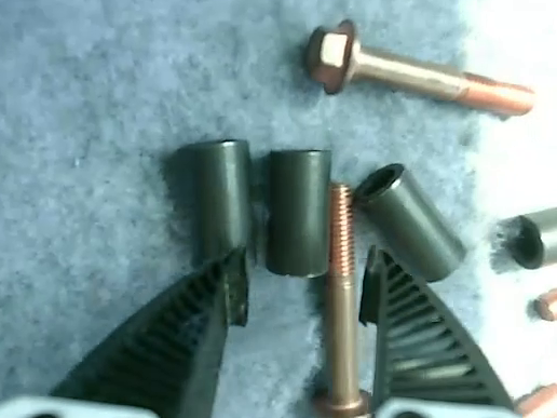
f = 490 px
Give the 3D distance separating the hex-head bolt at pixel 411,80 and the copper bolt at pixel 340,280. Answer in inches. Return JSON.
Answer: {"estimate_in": 2.4}
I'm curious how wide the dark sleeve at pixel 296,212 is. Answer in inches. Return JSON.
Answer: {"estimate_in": 0.7}
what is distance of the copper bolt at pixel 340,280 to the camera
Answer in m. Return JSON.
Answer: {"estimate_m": 0.141}
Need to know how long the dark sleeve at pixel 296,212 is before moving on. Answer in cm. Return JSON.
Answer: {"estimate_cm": 3.4}
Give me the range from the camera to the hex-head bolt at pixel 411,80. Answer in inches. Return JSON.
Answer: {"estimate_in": 5.4}
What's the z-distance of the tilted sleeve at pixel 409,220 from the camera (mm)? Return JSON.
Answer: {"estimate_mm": 137}
